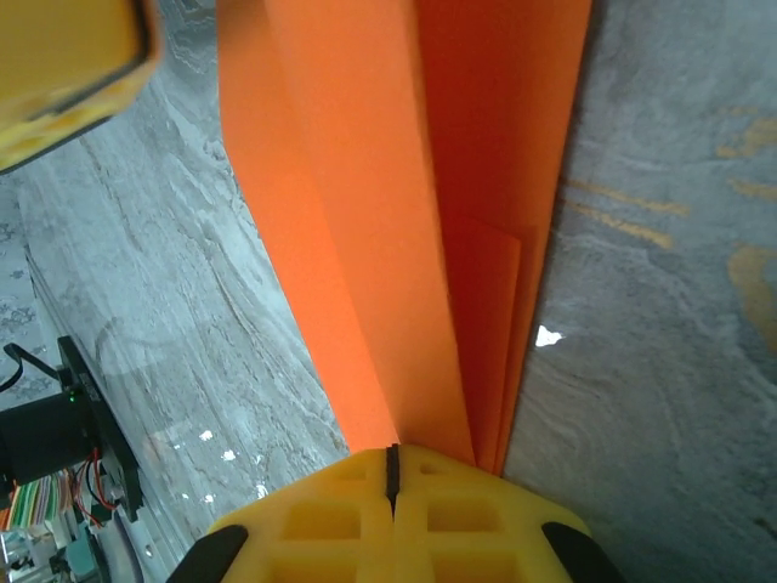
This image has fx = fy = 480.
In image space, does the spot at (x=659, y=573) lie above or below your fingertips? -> Below.
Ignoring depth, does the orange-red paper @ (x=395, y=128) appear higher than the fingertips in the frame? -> Yes.
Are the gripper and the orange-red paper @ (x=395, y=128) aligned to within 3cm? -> No.
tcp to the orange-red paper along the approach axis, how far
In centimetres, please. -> 0.6cm.
